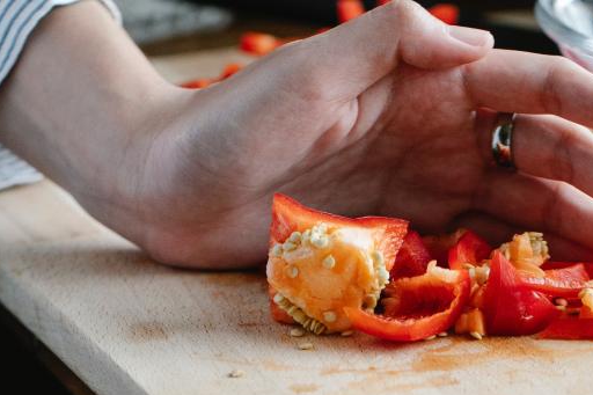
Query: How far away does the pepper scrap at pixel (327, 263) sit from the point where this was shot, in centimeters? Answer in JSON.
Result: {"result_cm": 57.6}
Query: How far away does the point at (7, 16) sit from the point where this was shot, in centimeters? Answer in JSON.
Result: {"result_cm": 68.4}
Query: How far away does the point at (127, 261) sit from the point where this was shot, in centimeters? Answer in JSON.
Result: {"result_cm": 65.5}
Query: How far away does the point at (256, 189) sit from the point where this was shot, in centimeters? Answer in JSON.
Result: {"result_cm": 62.8}
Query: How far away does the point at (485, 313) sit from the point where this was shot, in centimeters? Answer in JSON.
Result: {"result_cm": 58.2}
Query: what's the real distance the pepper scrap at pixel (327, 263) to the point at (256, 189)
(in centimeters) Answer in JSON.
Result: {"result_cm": 6.2}
